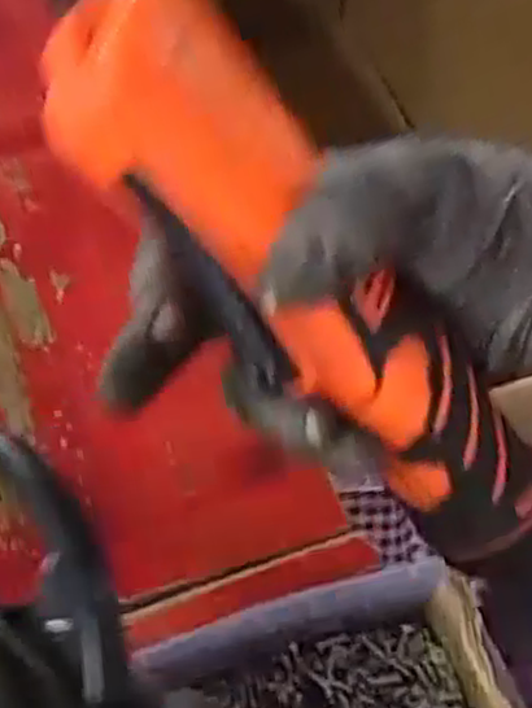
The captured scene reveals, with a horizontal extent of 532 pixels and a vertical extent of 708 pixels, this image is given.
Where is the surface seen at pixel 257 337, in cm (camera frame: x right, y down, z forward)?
(-0.3, -0.3, 23.2)

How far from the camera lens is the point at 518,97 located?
139.0cm

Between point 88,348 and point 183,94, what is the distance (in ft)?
0.76

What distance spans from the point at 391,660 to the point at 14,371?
21.3 cm

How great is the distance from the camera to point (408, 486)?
0.872ft

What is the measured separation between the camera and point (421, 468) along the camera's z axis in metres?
0.26

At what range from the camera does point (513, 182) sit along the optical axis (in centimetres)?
24.7

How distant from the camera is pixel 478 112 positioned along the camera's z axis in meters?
1.39

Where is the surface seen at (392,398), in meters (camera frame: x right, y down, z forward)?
(0.032, 0.013, 0.250)

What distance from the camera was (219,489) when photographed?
1.322 feet

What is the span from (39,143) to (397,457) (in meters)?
0.32

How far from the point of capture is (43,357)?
431 mm

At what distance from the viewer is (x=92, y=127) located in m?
0.21

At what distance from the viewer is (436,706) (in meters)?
0.34

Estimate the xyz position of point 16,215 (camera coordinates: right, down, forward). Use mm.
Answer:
(-128, -69, 476)
